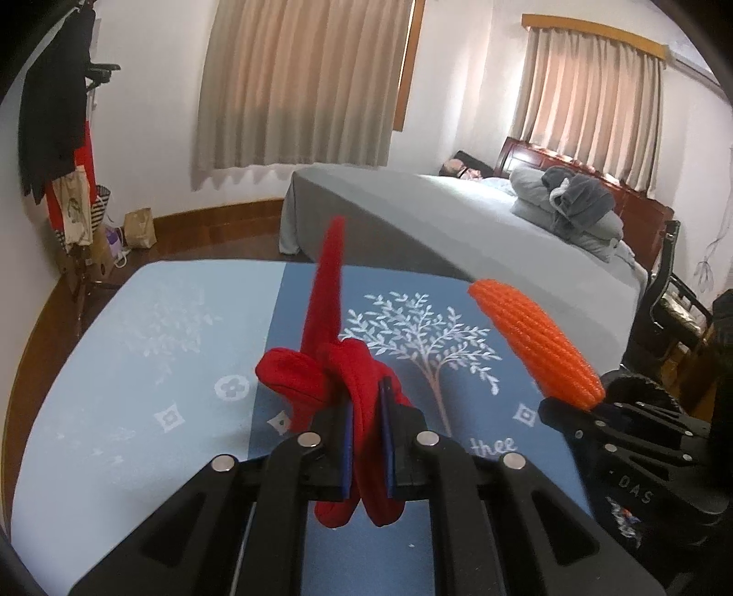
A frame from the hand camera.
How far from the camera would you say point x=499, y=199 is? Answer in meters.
1.717 meters
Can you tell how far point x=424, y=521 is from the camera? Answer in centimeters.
16.0 centimeters
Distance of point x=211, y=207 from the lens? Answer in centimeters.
167.1 centimeters
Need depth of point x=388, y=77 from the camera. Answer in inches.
64.8 inches
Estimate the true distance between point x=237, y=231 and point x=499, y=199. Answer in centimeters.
188.5 centimeters
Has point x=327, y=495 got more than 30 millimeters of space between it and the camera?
yes
